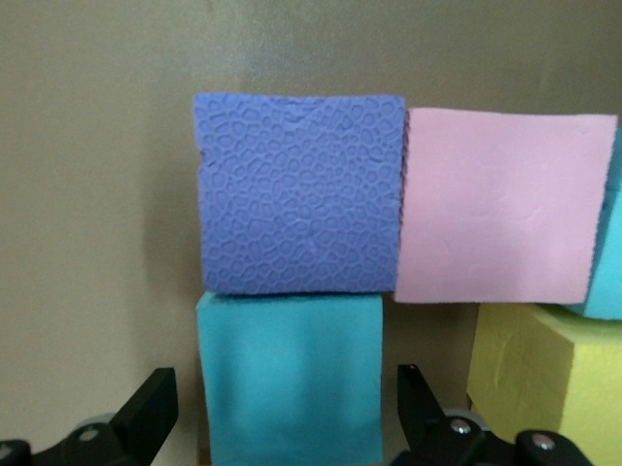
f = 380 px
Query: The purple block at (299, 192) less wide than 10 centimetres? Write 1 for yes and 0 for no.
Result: 1
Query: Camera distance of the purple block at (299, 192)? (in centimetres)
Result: About 10.9 centimetres.
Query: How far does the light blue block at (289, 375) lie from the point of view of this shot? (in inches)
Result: About 4.9 inches.
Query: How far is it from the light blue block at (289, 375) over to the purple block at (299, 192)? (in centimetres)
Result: About 6.1 centimetres.
